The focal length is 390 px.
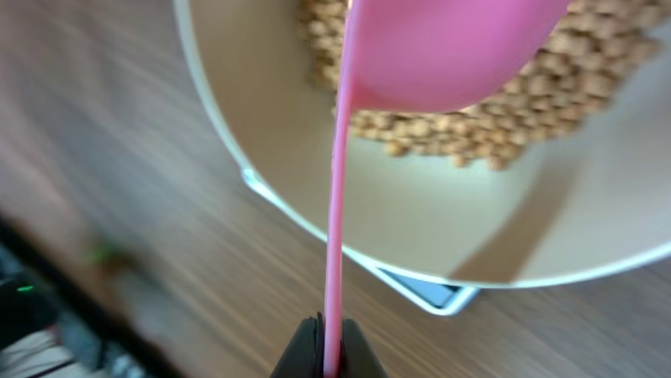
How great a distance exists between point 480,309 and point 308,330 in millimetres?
172

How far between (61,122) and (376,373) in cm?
38.5

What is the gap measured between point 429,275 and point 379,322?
0.509 ft

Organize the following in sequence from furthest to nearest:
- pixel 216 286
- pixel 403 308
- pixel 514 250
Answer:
pixel 216 286 → pixel 403 308 → pixel 514 250

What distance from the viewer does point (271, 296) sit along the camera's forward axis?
295 millimetres

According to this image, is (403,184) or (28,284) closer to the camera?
(403,184)

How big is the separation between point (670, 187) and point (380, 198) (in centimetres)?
8.5

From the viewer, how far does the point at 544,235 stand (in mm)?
118

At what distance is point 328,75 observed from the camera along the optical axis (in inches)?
6.42

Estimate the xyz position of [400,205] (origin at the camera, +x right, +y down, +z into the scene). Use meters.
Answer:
(0.024, 0.006, 0.148)

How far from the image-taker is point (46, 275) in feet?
1.337

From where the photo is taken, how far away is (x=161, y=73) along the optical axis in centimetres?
27.6

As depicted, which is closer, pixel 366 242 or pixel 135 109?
pixel 366 242

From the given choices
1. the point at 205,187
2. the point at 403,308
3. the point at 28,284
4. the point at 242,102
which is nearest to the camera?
the point at 242,102

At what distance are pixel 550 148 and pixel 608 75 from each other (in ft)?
0.095

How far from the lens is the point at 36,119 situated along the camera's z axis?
1.178 ft

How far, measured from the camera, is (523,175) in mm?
146

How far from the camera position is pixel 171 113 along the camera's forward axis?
0.283 m

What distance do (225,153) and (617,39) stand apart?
0.727 ft

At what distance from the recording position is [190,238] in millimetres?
314

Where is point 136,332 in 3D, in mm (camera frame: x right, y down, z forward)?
(-204, 147, 394)

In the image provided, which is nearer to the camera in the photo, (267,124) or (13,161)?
(267,124)

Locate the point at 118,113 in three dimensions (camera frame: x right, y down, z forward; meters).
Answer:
(-0.172, -0.060, 0.308)
